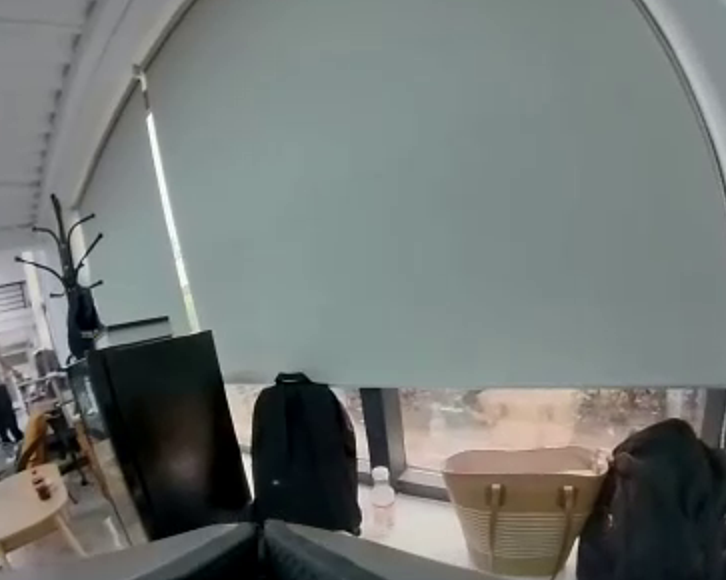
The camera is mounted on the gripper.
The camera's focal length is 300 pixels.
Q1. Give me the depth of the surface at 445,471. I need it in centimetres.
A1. About 68cm.

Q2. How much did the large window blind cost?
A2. Can't tell from the photo.

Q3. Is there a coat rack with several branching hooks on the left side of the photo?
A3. Yes, a dark coat rack with branching hooks stands on the left.

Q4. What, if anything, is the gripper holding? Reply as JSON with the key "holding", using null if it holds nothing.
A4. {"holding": null}

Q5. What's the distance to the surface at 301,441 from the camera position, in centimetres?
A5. About 86cm.

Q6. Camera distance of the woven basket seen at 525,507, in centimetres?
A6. About 56cm.

